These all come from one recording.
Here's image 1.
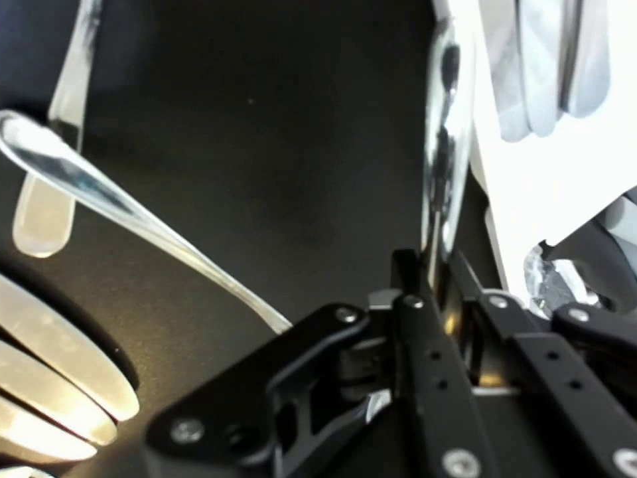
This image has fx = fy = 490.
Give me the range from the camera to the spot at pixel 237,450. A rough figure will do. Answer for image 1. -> 9 cm
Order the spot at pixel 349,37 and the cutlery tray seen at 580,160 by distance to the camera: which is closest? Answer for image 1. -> The spot at pixel 349,37
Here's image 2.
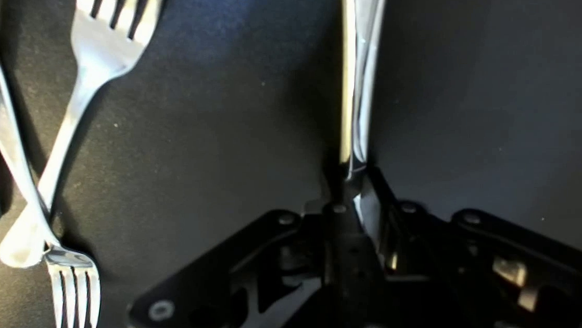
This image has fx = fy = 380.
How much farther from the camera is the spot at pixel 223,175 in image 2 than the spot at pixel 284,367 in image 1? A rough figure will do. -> 7 cm
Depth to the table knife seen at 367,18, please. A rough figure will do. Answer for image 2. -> 13 cm
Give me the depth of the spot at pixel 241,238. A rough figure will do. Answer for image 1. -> 21 cm
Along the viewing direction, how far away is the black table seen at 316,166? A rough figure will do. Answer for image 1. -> 20 cm
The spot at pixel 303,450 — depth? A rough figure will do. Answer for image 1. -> 11 cm
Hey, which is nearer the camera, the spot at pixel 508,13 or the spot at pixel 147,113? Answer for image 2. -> The spot at pixel 508,13
